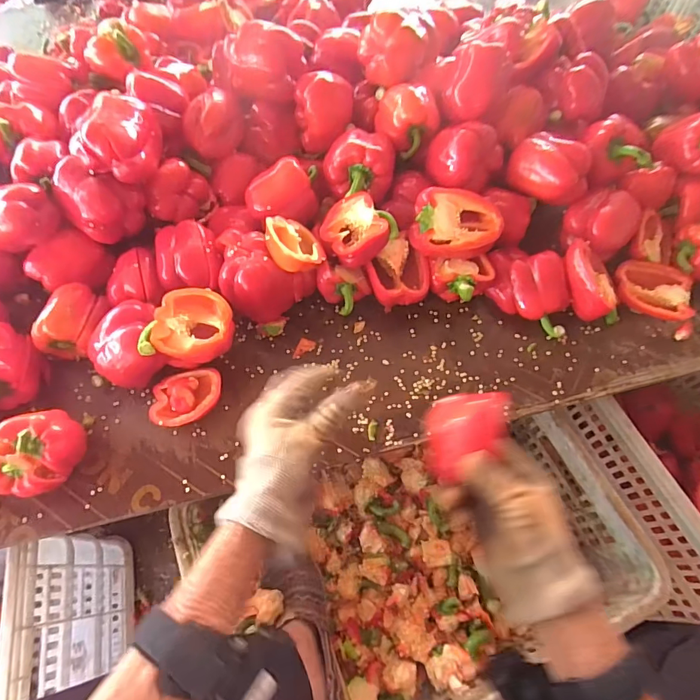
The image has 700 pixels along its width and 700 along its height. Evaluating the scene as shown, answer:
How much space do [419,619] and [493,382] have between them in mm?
318

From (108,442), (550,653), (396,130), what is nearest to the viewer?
(550,653)

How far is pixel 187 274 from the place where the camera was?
531 millimetres

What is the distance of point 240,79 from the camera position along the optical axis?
60.7 cm

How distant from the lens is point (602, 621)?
0.300 metres

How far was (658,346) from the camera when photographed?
0.546m

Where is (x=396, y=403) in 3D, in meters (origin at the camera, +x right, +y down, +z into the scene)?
(0.056, 0.065, 0.524)

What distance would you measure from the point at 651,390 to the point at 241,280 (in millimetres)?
692

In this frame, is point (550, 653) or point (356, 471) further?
point (356, 471)

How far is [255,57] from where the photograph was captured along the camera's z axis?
581mm

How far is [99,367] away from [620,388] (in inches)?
24.44

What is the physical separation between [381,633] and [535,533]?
0.345 metres

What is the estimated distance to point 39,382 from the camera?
1.739 feet

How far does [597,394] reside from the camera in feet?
1.725

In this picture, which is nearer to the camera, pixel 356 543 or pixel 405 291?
pixel 405 291

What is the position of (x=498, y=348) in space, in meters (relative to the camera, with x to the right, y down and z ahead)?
(0.191, -0.002, 0.554)

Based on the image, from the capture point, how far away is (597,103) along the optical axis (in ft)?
1.919

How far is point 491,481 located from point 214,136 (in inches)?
21.76

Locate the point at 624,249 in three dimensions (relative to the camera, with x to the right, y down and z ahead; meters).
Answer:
(0.358, -0.131, 0.564)

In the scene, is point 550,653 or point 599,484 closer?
point 550,653

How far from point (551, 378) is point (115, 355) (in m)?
0.517

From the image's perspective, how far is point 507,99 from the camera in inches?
21.94

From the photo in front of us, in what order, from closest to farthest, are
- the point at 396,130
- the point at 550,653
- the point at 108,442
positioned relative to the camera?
1. the point at 550,653
2. the point at 108,442
3. the point at 396,130
